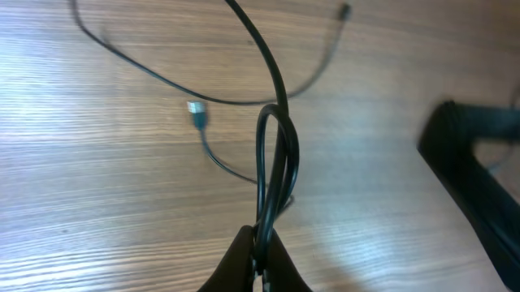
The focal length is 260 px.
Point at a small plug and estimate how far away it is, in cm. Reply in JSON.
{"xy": [196, 105], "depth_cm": 29.8}
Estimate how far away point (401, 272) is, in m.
0.448
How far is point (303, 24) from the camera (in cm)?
32.0
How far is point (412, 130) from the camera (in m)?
0.400
